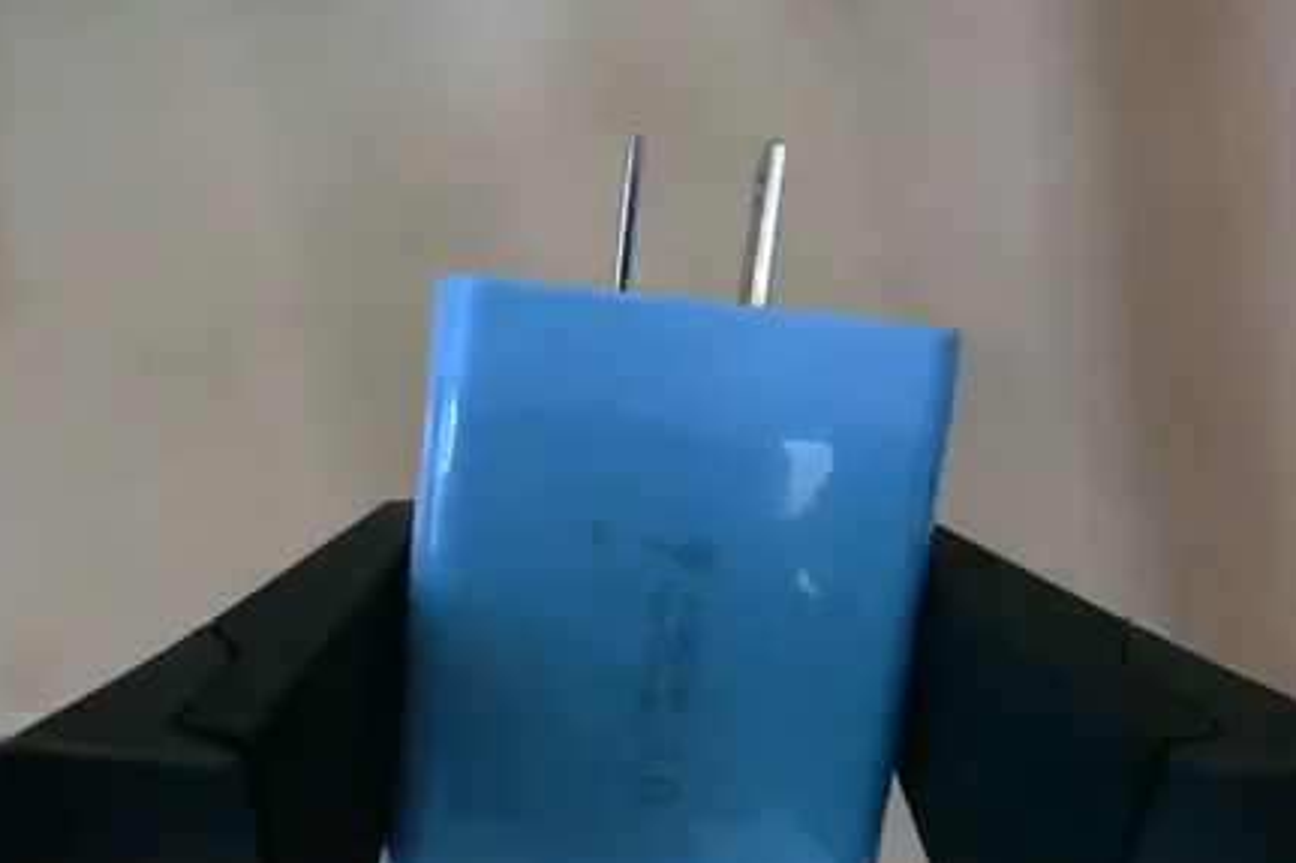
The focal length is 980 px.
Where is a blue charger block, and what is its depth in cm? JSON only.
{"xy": [687, 446], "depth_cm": 7.7}
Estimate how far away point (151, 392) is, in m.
0.15
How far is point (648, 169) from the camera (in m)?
0.15
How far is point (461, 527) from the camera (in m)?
0.08
